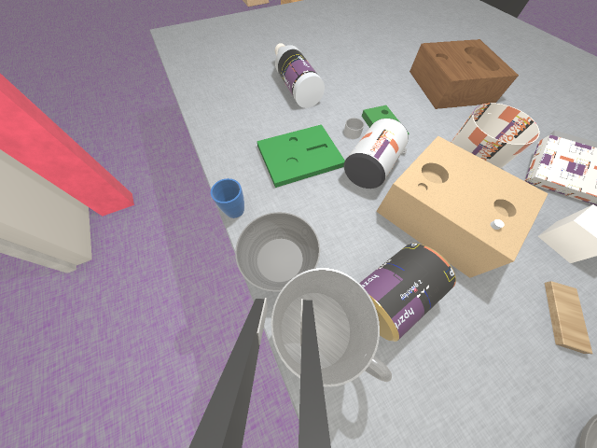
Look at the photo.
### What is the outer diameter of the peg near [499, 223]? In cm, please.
1

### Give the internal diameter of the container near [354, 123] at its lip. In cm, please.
3

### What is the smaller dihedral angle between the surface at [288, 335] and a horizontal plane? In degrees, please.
0

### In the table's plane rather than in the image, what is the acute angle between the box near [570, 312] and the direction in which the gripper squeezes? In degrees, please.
73

